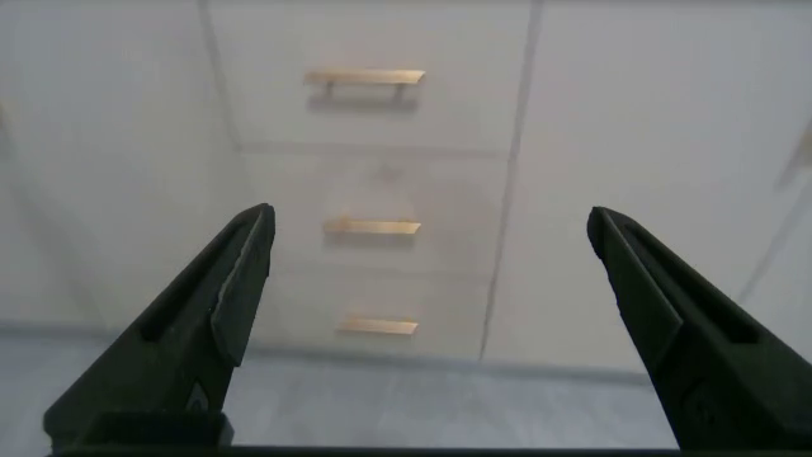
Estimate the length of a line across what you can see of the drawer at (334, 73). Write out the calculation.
Physical size ≈ 38.4 cm
Edge pixels: (222, 72), (519, 77)
Size in pixels = √((519 - 222)² + (77 - 72)²) = 297 px
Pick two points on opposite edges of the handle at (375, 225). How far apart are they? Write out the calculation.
Physical size ≈ 15.6 cm
Edge pixels: (324, 224), (419, 227)
Size in pixels = √((419 - 324)² + (227 - 224)²) = 95 px
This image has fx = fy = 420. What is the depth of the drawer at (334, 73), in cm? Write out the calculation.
Depth = focal length · physical size / size in pixels = 420 · 38.4 / 297 = 54.3 cm
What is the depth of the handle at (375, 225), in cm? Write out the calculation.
Depth = focal length · physical size / size in pixels = 420 · 15.6 / 95 = 69.0 cm
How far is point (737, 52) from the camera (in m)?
0.471
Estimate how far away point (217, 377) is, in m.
0.093
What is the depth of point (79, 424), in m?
0.065
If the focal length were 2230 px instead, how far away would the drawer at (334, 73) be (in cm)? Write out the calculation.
Depth = focal length · physical size / size in pixels = 2230 · 38.4 / 297 = 288.3 cm
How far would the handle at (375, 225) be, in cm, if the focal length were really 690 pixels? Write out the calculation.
Depth = focal length · physical size / size in pixels = 690 · 15.6 / 95 = 113.3 cm
